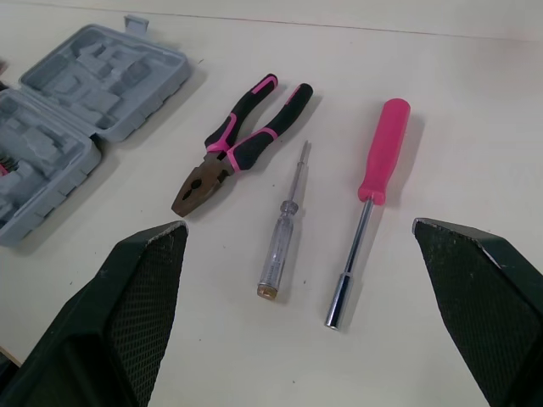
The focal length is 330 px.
Q1. Looking at this photo, is the point at [85, 58] or the point at [487, 319] farther from where the picture was taken?
A1. point at [85, 58]

Q2. Give me the depth of the point at [300, 24]. (Unit: cm)
A2. 36.1

Q3. Say whether the point at [452, 118] is located less than 60 cm from the camera that shot this. Write 1 for yes and 0 for no.
A3. 1

Q4. Work out how far the point at [294, 259] is from the camera's viewpoint. (Unit: cm)
A4. 22.4

